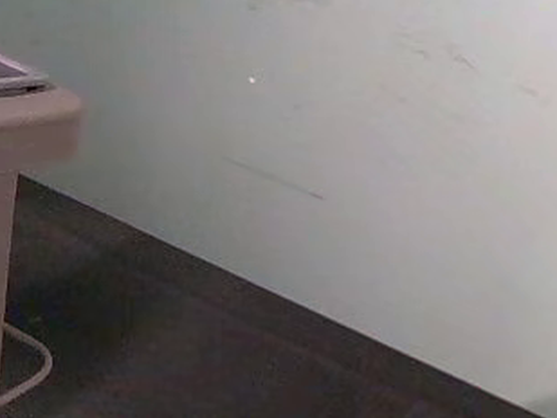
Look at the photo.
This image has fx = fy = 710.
From the lens, the spot at pixel column 438, row 251 is about 717 millimetres away.
The Euclidean distance from the spot at pixel column 503, row 296 to the spot at pixel column 91, row 20 measures 527 millimetres.
The distance of the spot at pixel column 217, row 325 from the spot at pixel column 442, row 254 is about 371 millimetres.
In the real scene, the spot at pixel column 500, row 6 and the spot at pixel column 474, row 24 are separated by 27 millimetres, point to point.
Measured from the camera, the spot at pixel column 442, row 254 is 716 millimetres away.
